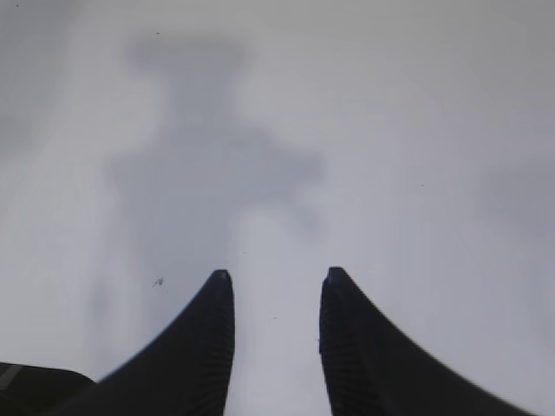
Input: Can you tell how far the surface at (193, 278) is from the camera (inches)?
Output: 13.3 in
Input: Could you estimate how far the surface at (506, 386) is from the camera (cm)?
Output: 33.7 cm
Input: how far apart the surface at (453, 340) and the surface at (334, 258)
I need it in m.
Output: 0.113 m
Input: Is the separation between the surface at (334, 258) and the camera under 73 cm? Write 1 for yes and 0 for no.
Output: 1
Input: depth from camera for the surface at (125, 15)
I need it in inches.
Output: 14.2 in
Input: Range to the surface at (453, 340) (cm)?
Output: 34.0 cm
